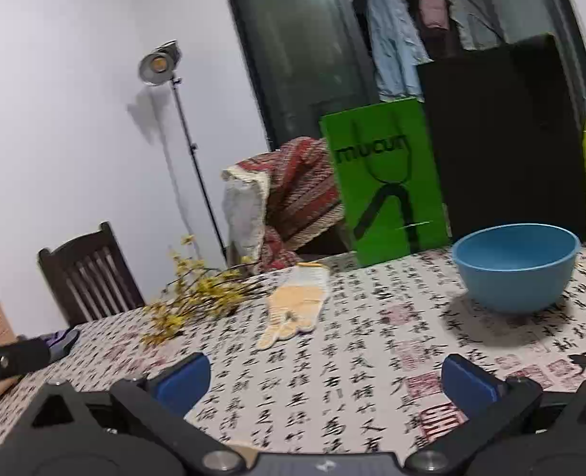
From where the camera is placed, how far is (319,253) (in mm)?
1327

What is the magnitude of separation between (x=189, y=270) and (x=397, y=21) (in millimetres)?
2576

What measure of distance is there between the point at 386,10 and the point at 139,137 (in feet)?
6.653

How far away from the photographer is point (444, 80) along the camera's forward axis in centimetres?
52.0

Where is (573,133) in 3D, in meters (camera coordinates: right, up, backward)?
(0.416, 0.174, -0.398)

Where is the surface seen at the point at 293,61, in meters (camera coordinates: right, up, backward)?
(-0.021, 1.090, -1.999)

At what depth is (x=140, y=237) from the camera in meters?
1.609

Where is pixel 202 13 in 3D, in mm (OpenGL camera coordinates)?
(-584, 1390, -1820)

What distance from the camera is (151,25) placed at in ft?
5.903

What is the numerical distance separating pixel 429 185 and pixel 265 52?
179.7 centimetres

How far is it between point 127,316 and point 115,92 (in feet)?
4.454

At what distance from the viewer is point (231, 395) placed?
0.365m

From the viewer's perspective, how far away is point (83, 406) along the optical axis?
2.62 inches

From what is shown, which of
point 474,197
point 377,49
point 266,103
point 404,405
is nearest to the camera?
point 404,405

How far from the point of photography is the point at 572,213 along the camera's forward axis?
436mm

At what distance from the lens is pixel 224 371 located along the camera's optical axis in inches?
16.59

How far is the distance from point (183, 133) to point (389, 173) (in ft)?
5.106

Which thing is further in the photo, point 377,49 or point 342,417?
point 377,49

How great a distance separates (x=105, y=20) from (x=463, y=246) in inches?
82.18

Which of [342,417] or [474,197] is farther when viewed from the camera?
[474,197]

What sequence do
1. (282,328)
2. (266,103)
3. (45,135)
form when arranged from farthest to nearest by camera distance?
1. (266,103)
2. (45,135)
3. (282,328)

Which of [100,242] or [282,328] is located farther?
[100,242]

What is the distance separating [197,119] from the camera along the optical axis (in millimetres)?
1873
